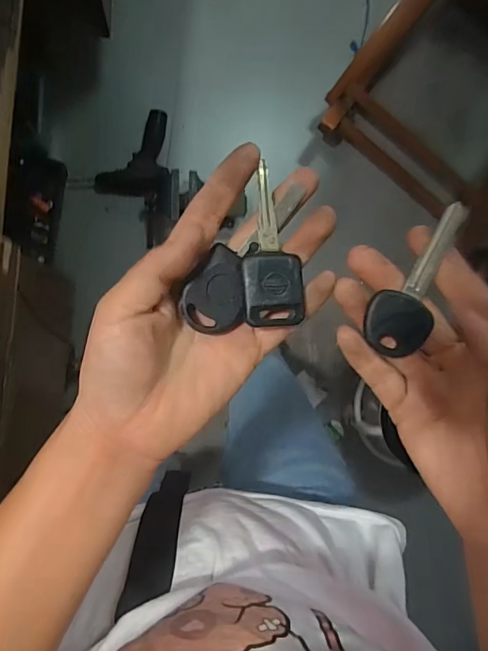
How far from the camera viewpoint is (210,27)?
111.6 cm

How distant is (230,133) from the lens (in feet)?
4.003

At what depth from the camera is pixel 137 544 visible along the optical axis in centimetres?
33.4

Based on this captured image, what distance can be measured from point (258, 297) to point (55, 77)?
1.143 meters

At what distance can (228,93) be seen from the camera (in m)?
1.197

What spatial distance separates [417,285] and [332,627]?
17.3 centimetres

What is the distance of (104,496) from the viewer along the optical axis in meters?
0.210

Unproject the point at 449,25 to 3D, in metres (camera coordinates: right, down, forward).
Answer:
(0.506, -0.741, 1.105)

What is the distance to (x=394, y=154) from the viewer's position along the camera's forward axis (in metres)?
1.295

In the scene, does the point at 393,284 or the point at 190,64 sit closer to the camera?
the point at 393,284

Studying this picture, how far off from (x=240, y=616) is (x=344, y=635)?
0.051 metres

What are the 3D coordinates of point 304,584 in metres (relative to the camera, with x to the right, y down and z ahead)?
(0.039, 0.168, 0.291)

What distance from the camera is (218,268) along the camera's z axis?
0.209 meters

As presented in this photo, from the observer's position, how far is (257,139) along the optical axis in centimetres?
123.6

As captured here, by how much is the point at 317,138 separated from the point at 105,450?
1.205 m

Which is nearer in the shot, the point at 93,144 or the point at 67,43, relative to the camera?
the point at 67,43

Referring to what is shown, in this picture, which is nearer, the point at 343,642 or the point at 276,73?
the point at 343,642

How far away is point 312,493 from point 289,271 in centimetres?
33.0

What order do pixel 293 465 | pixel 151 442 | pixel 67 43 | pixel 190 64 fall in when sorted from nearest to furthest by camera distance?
pixel 151 442 → pixel 293 465 → pixel 67 43 → pixel 190 64

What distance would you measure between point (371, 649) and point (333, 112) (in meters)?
1.167

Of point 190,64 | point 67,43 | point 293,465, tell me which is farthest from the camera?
point 190,64

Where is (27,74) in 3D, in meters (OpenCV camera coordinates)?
(-0.473, -0.546, 0.976)

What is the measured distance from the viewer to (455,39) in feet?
3.646
